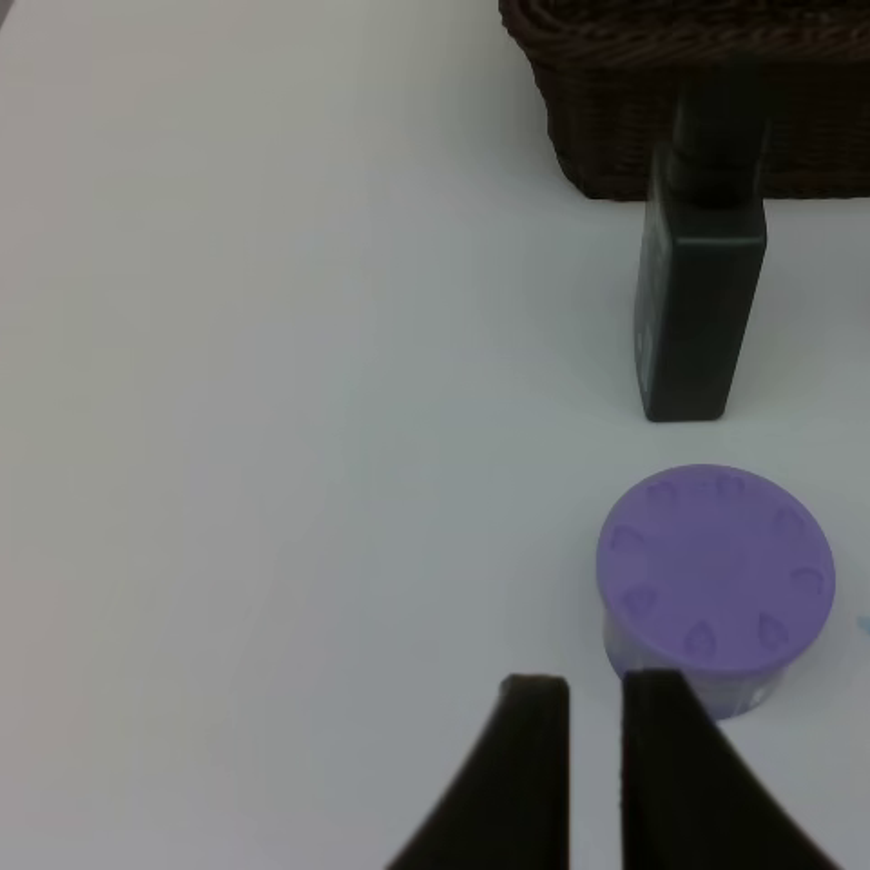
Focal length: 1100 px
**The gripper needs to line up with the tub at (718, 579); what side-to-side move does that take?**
Should be 4.6 cm right.

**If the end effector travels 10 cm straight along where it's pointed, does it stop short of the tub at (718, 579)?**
Yes

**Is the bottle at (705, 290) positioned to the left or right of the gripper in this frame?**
Right, that's it.

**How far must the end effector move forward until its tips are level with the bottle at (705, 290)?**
Approximately 27.2 cm.

